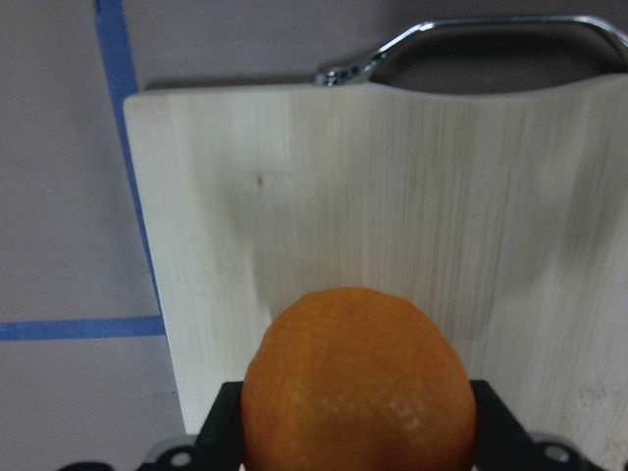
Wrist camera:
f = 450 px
Of point (518, 346) and point (292, 18), the camera is farther from point (518, 346).
Point (2, 192) lies at roughly 6.8 in from the camera.
Between point (154, 268) and point (450, 46), the one lying at greater depth is point (154, 268).
Point (413, 40) is at a depth of 5.7 in.
The scene depth at point (48, 271) is 7.3 in.
